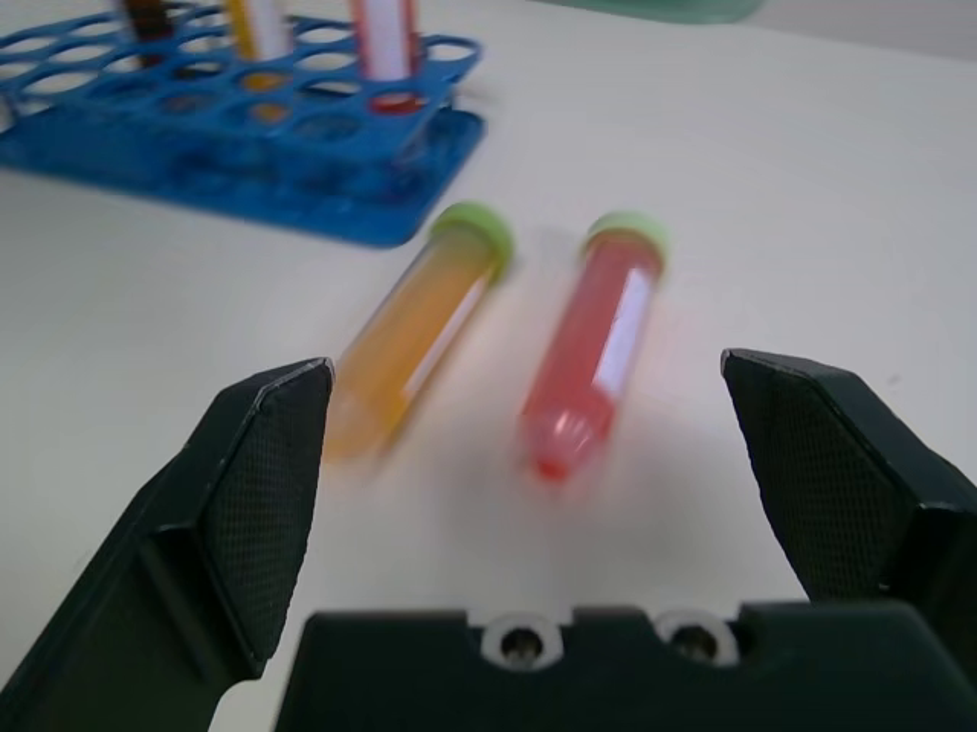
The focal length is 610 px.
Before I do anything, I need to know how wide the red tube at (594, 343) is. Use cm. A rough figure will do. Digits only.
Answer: 3
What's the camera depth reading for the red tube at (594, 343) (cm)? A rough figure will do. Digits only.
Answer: 19
